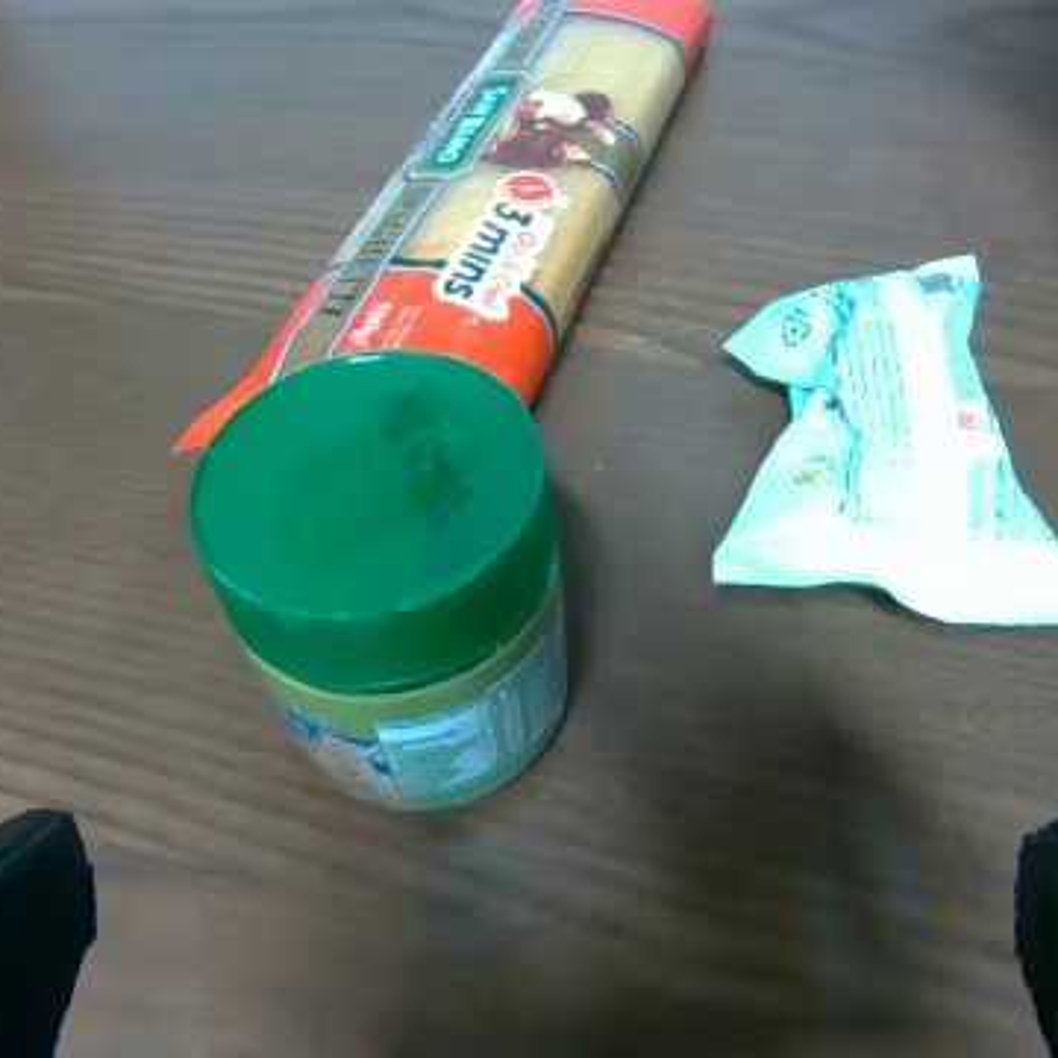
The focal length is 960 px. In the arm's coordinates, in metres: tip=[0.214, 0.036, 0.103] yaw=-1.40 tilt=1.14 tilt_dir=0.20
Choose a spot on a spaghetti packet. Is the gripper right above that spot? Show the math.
Spaghetti packet: at (489, 218)
Going straight down, the gripper lands: below the image
Error right in the image ≈ -0.024 m
Error up in the image ≈ 0.237 m
Image right, in the arm's axes = (cos(yaw), sin(yaw)) = (cos(-1.40), sin(-1.40)) = (0.170, -0.985)
Image up, in the arm's axes = (-sin(yaw), cos(yaw)) = (0.985, 0.170)
Move = error right × image right + error up × image up = -0.024 × (0.170, -0.985) + 0.237 × (0.985, 0.170) = (0.229, 0.064) m
Goal = tip + move = (0.214, 0.036) + (0.229, 0.064) = (0.443, 0.100) m
Length of the move = √(0.229² + 0.064²) = 0.238 m
Lined up (within 0.02 m)? 0.238 ≥ 0.02, so no
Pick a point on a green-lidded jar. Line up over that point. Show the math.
Green-lidded jar: at (383, 574)
Going straight down, the gripper lands: below the image
Error right in the image ≈ -0.029 m
Error up in the image ≈ 0.061 m
Image right, in the arm's axes = (cos(yaw), sin(yaw)) = (cos(-1.40), sin(-1.40)) = (0.170, -0.985)
Image up, in the arm's axes = (-sin(yaw), cos(yaw)) = (0.985, 0.170)
Move = error right × image right + error up × image up = -0.029 × (0.170, -0.985) + 0.061 × (0.985, 0.170) = (0.055, 0.039) m
Goal = tip + move = (0.214, 0.036) + (0.055, 0.039) = (0.269, 0.075) m
Length of the move = √(0.055² + 0.039²) = 0.067 m
Lined up already (within 0.02 m)? 0.067 ≥ 0.02, so no
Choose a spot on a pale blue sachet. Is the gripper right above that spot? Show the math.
Pale blue sachet: at (897, 442)
Going straight down, the gripper lands: below the image
Error right in the image ≈ 0.078 m
Error up in the image ≈ 0.125 m
Image right, in the arm's axes = (cos(yaw), sin(yaw)) = (cos(-1.40), sin(-1.40)) = (0.170, -0.985)
Image up, in the arm's axes = (-sin(yaw), cos(yaw)) = (0.985, 0.170)
Move = error right × image right + error up × image up = 0.078 × (0.170, -0.985) + 0.125 × (0.985, 0.170) = (0.136, -0.056) m
Goal = tip + move = (0.214, 0.036) + (0.136, -0.056) = (0.350, -0.020) m
Length of the move = √(0.136² + (-0.056)²) = 0.147 m
Lined up (within 0.02 m)? 0.147 ≥ 0.02, so no
